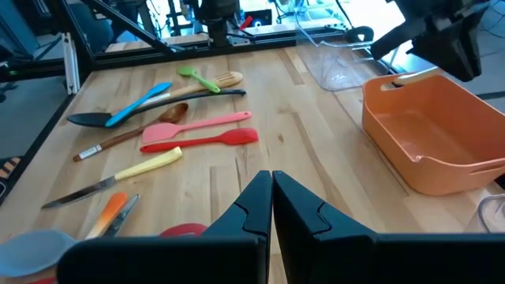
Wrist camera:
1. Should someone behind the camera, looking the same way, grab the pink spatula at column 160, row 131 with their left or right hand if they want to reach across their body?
right
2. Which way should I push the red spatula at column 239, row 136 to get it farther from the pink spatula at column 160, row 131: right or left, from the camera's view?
right
